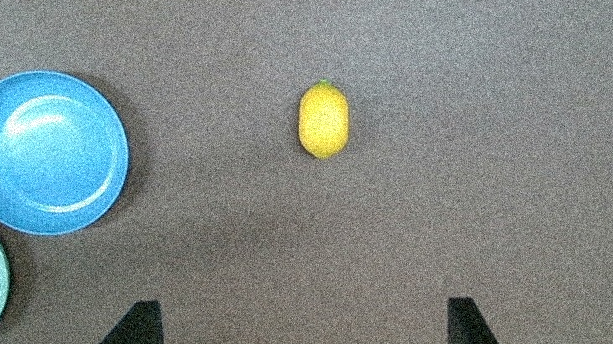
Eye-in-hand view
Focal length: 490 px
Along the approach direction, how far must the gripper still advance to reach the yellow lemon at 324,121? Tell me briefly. About 39 cm along the axis.
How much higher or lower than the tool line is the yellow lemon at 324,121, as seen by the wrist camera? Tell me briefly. 2 cm up.
